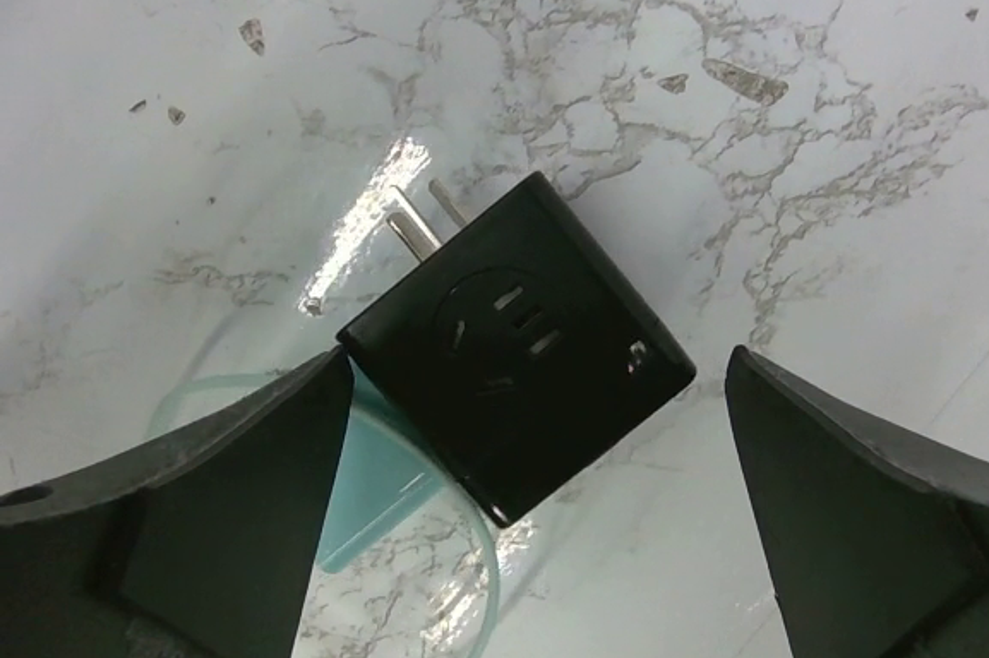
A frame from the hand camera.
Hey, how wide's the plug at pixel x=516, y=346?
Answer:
approximately 5.6 centimeters
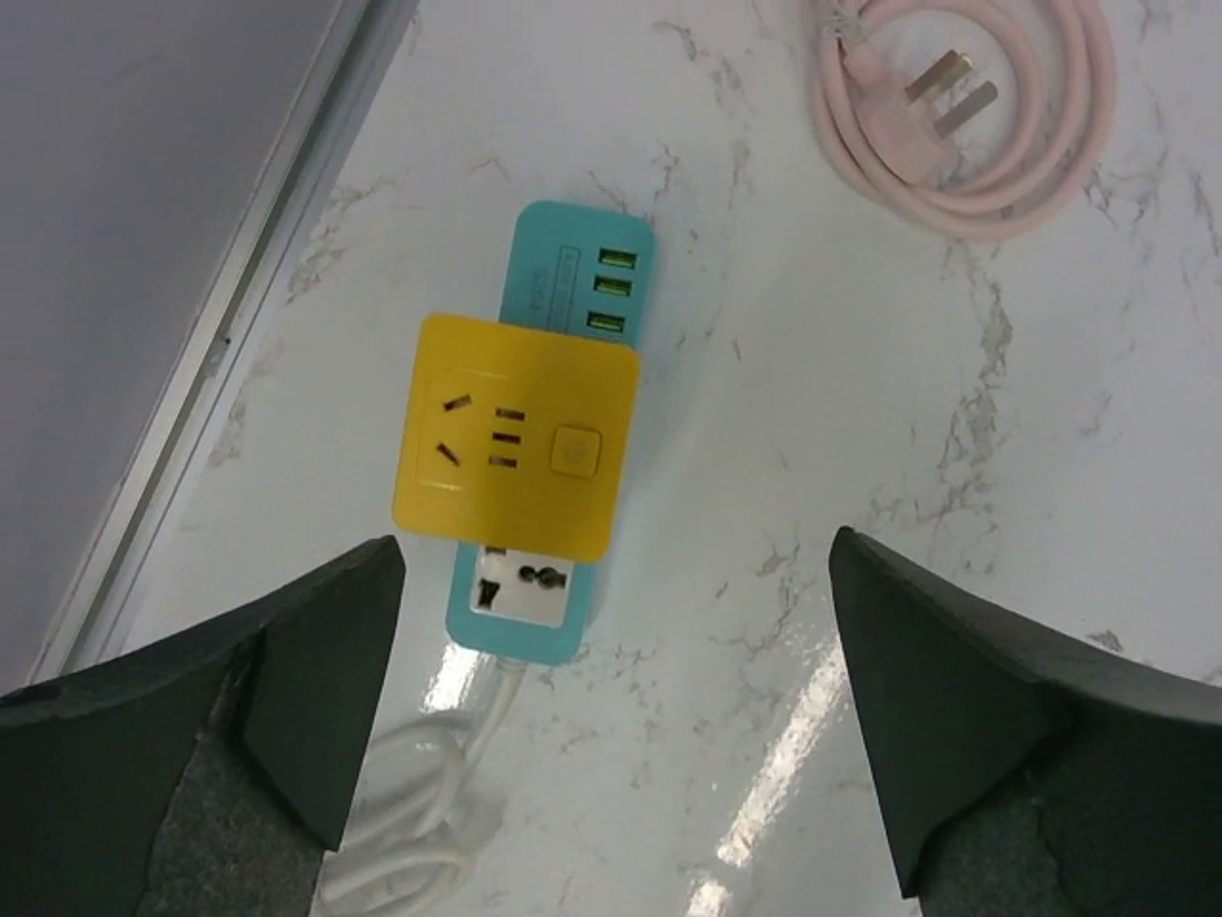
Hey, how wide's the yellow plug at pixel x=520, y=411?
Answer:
approximately 5.8 centimeters
